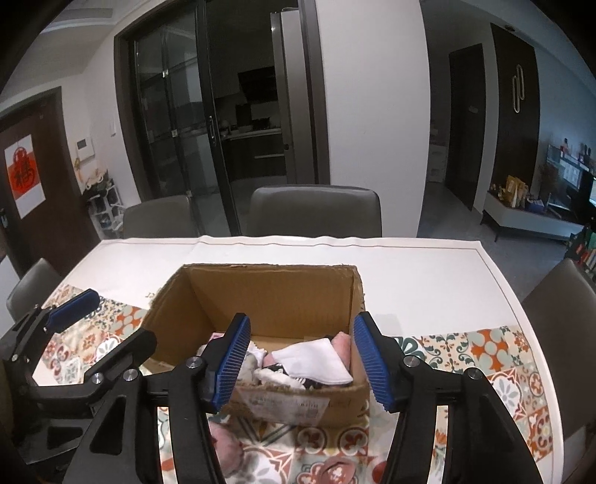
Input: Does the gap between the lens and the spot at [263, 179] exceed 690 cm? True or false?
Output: false
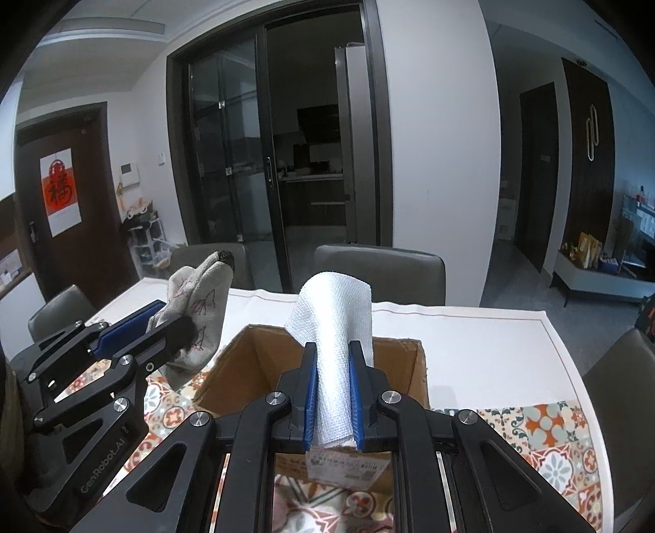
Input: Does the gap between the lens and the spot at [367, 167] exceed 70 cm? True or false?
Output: true
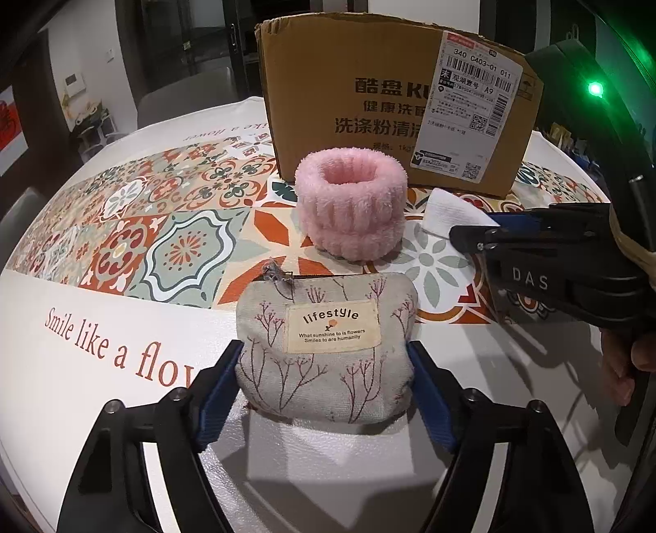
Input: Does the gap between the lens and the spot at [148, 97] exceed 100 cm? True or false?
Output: false
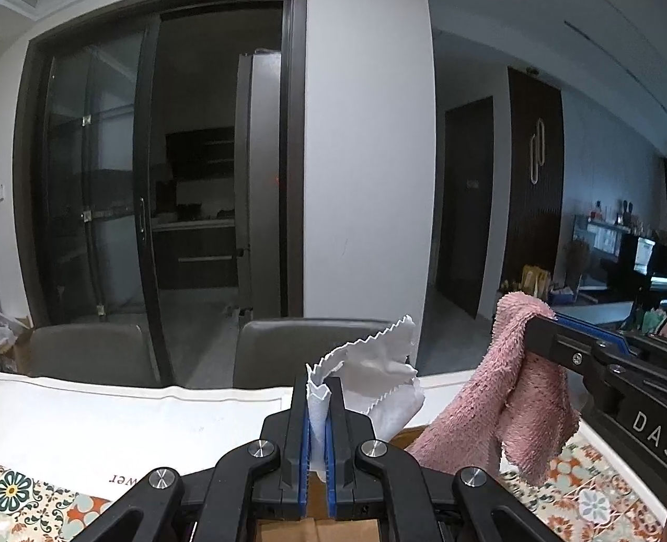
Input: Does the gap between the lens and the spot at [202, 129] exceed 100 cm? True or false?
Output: true
